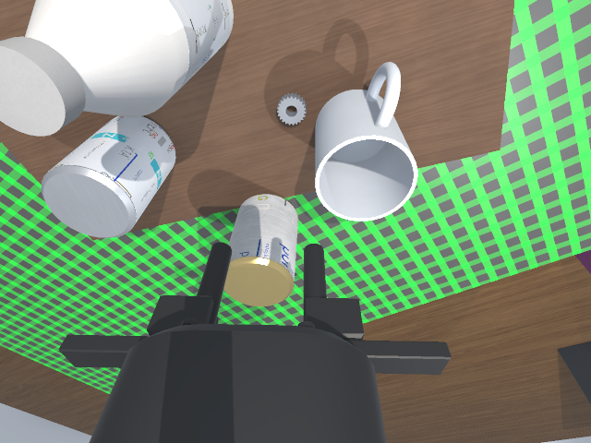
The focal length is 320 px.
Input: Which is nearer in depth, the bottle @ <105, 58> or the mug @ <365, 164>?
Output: bottle
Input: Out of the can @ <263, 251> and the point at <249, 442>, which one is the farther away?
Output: can @ <263, 251>
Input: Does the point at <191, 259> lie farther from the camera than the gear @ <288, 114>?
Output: yes
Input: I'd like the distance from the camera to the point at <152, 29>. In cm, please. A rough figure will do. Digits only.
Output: 14
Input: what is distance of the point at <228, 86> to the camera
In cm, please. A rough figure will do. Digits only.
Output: 31
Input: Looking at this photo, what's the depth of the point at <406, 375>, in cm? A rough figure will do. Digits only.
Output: 256
